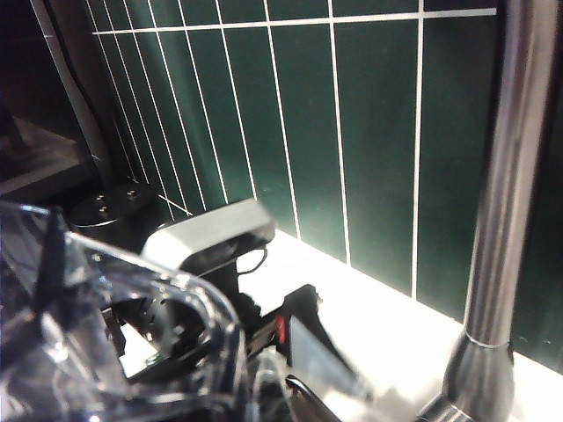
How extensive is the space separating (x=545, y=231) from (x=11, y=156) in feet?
3.119

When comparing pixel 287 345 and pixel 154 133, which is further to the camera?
pixel 154 133

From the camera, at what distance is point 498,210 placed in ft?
0.586

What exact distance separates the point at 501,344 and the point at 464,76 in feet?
0.531

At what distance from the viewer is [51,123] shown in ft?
2.768

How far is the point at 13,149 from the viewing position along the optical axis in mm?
837

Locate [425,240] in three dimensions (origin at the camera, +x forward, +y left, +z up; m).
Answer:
(0.333, -0.115, -0.026)

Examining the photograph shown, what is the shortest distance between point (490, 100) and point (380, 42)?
0.152m

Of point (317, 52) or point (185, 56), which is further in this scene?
point (185, 56)

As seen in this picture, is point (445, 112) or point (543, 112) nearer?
point (543, 112)

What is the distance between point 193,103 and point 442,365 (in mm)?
434

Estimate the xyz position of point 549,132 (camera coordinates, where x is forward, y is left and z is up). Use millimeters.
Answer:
(159, -104, 31)

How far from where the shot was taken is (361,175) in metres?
0.358

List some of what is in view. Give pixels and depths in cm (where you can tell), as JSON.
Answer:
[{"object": "glass wall", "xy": [106, 334]}, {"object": "pipe", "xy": [506, 202], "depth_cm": 17.5}]

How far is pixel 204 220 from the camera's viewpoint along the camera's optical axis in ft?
0.699

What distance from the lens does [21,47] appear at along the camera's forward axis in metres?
0.772

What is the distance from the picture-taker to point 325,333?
9.94 inches

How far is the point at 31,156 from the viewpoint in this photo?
2.805ft
